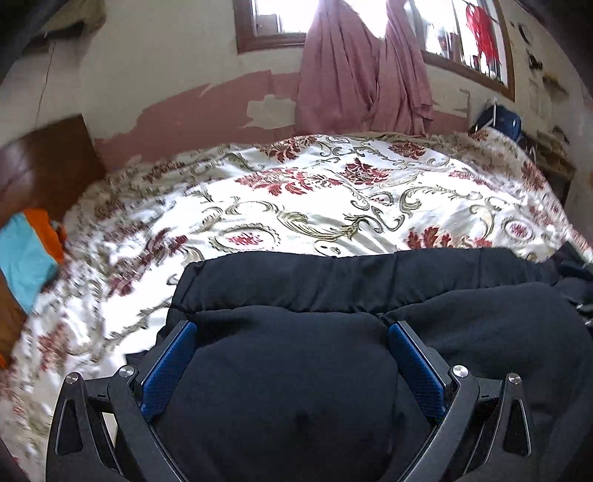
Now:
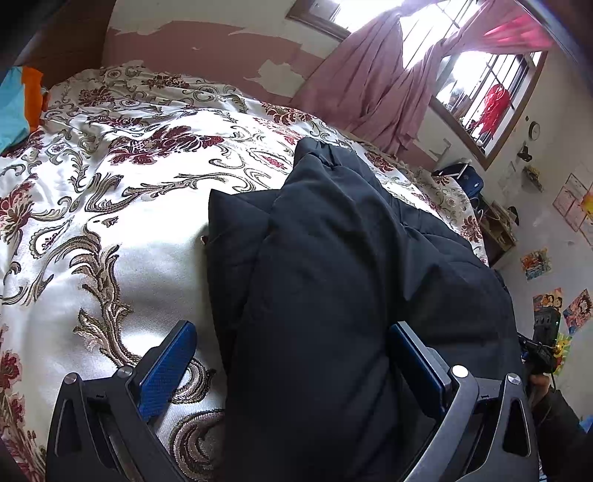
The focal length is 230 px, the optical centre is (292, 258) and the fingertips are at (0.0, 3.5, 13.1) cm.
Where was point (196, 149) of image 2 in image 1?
[163, 261]
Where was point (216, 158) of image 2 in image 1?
[174, 272]
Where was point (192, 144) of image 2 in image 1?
[161, 255]
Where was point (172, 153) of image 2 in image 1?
[146, 273]
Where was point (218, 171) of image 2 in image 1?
[170, 293]
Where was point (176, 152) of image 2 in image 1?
[149, 271]
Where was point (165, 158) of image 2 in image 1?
[140, 282]
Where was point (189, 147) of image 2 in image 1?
[159, 259]
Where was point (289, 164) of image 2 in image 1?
[265, 230]
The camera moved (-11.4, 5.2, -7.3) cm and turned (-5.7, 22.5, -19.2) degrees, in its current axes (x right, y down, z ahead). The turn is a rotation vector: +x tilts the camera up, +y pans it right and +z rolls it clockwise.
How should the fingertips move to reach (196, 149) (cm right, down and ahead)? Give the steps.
In image 1: (163, 261)
Lens distortion: significant, but it mostly cancels in the depth
Corrected for the turn = (163, 261) rotated by (5.7, -22.5, 19.2) degrees = (13, 154)
Parallax in x = 13 - 196 = -183 px
Pixels from centre = 13 - 292 = -279 px
Depth = (focal length × move right - pixels from centre × move ahead) / parallax = (230 × (-11.4) - (-279) × (-7.3)) / (-183) = (-2622 - 2036.7) / (-183) = -4658.7 / (-183) = 25.5 cm
Right of the camera ≈ -12.4 cm
Down from the camera ≈ -14.1 cm
Offset = (right, down, depth) - fingertips = (-12.4, -14.1, 25.5) - (0.0, 3.5, 13.1) = (-12.4, -17.6, 12.4) cm
Between the fingers? no
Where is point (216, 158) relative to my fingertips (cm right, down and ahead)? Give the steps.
In image 1: (174, 272)
Lens distortion: significant, but it mostly cancels in the depth
Corrected for the turn = (174, 272) rotated by (5.7, -22.5, 19.2) degrees = (29, 176)
Parallax in x = 29 - 216 = -187 px
Pixels from centre = 29 - 292 = -263 px
Depth = (focal length × move right - pixels from centre × move ahead) / parallax = (230 × (-11.4) - (-263) × (-7.3)) / (-187) = (-2622 - 1919.9) / (-187) = -4541.9 / (-187) = 24.3 cm
Right of the camera ≈ -9.1 cm
Down from the camera ≈ -11.9 cm
Offset = (right, down, depth) - fingertips = (-9.1, -11.9, 24.3) - (0.0, 3.5, 13.1) = (-9.1, -15.4, 11.2) cm
Between the fingers? no
